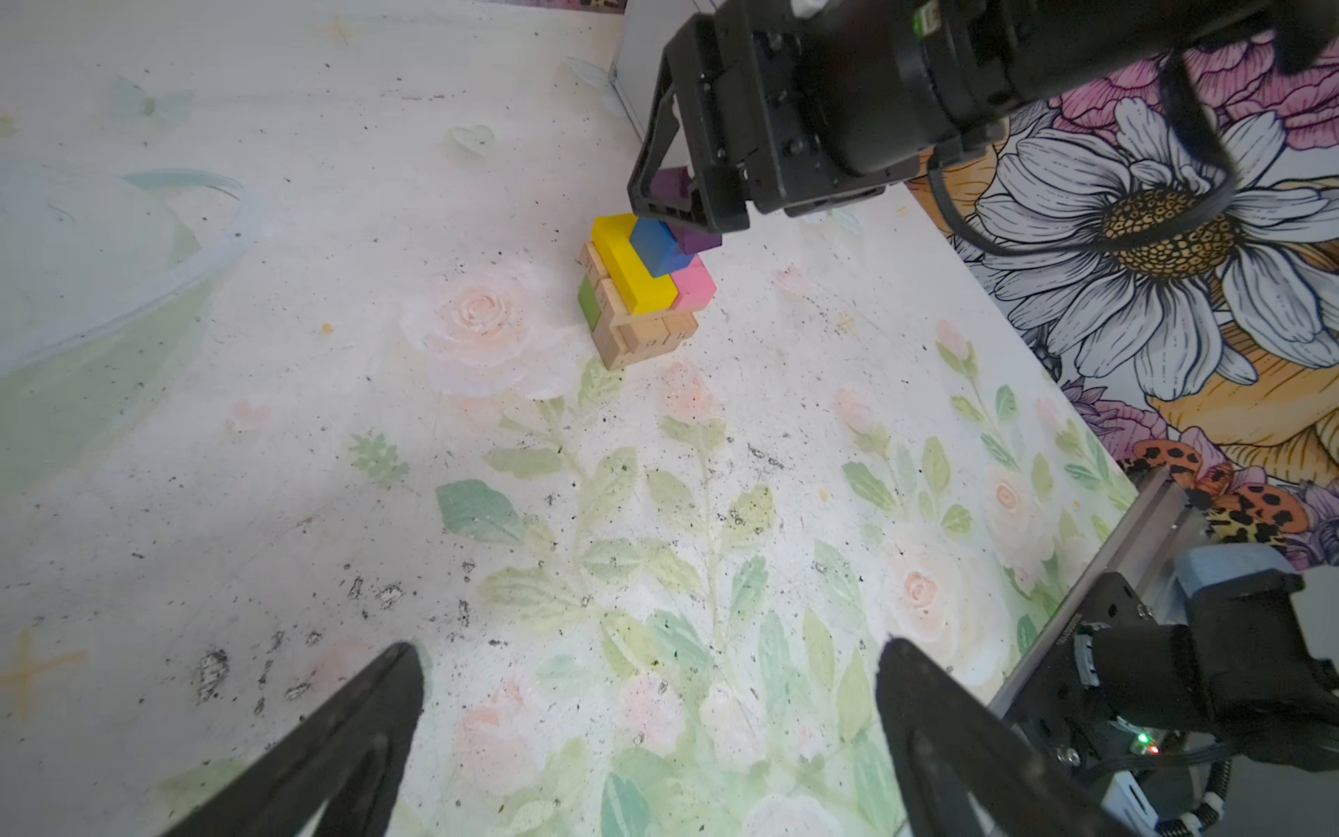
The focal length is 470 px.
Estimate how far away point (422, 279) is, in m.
0.314
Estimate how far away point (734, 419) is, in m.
0.355
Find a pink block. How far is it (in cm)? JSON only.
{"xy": [694, 283], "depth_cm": 29.6}
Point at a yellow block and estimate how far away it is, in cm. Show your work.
Position in the image: (648, 291)
Endpoints: (609, 216), (658, 310)
Span in pixels = √((658 − 609)² + (310 − 216)²) = 106 px
Actual span ≈ 6.3 cm
Distance = focal length × actual span ÷ span in pixels = 470 × 6.3 ÷ 106 = 27.9 cm
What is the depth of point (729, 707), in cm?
26.9
